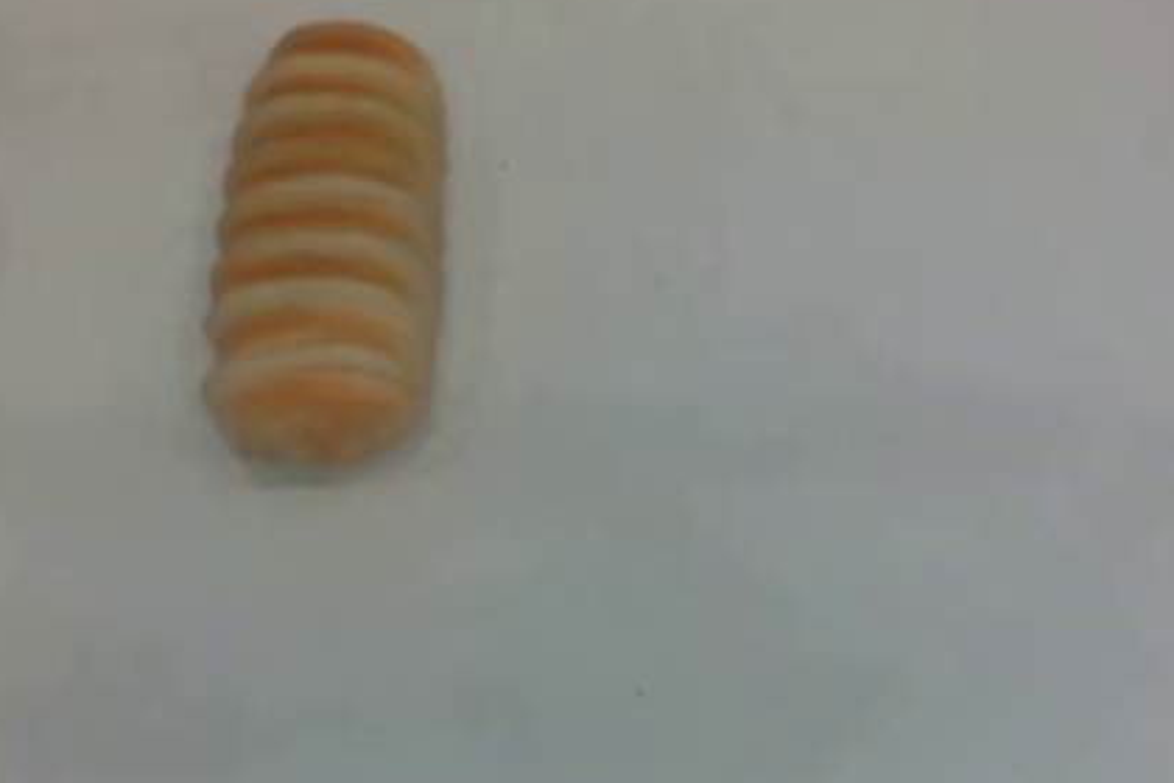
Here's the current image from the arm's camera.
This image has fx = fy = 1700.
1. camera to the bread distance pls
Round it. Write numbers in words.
Forty-eight centimetres
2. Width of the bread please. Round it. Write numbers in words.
Seven centimetres
